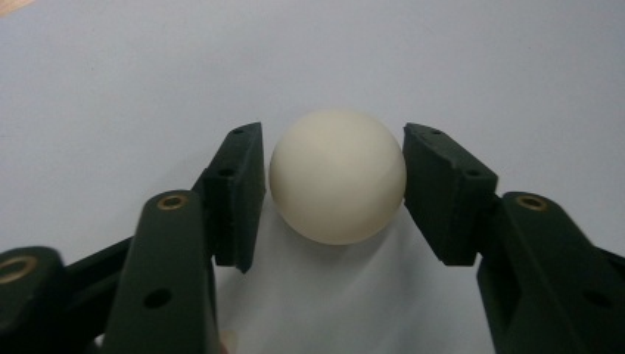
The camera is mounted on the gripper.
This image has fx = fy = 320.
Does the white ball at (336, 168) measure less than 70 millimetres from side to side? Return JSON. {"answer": true}
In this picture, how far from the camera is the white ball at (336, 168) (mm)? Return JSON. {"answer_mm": 78}
